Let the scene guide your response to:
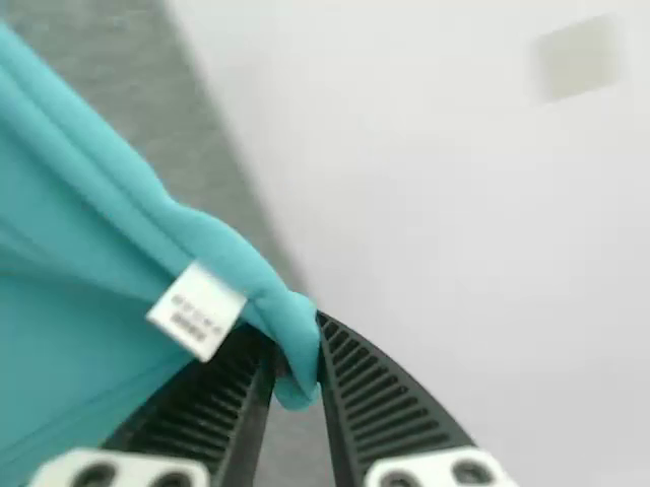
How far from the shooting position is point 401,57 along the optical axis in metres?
0.454

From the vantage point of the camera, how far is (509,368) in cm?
56.3

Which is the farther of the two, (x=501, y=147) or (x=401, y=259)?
(x=401, y=259)

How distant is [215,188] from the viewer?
507mm

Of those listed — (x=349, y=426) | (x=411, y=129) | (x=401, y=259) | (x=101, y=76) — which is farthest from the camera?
(x=401, y=259)

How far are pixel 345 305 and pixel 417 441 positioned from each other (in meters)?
0.538

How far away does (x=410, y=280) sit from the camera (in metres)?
0.564

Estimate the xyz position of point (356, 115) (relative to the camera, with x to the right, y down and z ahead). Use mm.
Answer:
(24, -141, 500)

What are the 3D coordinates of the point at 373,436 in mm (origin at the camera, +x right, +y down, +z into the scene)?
(7, 36, 85)

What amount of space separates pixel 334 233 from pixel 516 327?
242 mm

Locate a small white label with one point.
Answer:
(195, 309)

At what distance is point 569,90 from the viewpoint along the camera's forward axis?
41.0cm

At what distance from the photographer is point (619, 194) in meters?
0.432

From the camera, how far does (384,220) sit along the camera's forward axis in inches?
21.36

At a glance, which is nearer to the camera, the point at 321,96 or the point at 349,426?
the point at 349,426

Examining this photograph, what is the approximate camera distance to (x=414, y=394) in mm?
95

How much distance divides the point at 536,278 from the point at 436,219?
12.5cm

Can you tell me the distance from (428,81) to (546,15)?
0.114m

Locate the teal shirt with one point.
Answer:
[71,203]

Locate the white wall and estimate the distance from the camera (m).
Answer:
[457, 203], 0.499 m
